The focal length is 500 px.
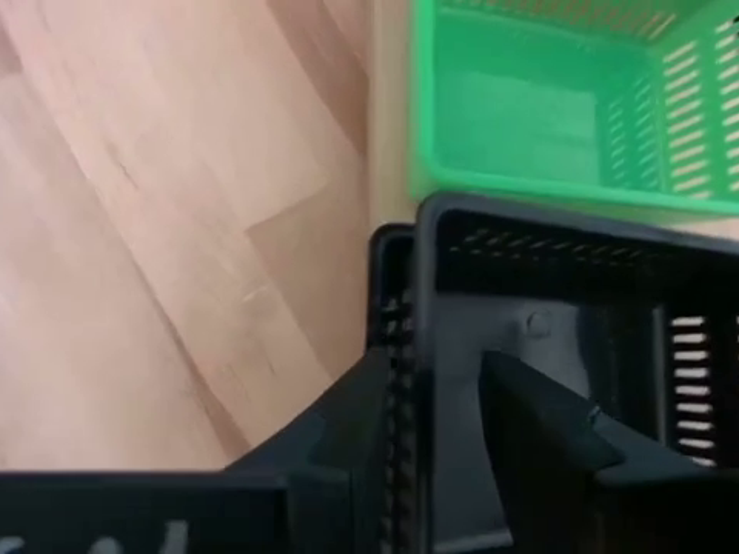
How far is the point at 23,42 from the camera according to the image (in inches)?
8.84

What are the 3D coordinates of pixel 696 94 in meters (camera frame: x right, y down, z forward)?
(0.150, -0.084, 0.221)

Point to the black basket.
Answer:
[613,325]

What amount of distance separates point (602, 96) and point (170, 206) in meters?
0.225

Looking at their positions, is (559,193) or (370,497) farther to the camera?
(559,193)

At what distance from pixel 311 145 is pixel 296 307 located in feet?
0.259

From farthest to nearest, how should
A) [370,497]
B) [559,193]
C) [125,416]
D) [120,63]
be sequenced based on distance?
[120,63], [125,416], [559,193], [370,497]

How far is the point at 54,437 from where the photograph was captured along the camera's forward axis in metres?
0.203

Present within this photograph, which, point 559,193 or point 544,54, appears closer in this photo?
point 559,193

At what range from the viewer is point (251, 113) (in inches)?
9.52

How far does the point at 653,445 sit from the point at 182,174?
0.217m

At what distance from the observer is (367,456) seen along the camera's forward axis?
2.55 inches

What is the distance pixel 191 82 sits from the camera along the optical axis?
0.238m

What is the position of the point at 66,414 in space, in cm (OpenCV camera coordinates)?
(-12.1, 5.5, 20.6)

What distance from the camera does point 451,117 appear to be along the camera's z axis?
0.823 ft

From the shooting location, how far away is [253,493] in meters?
0.036

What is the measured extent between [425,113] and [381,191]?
0.060m

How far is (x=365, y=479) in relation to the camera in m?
0.067
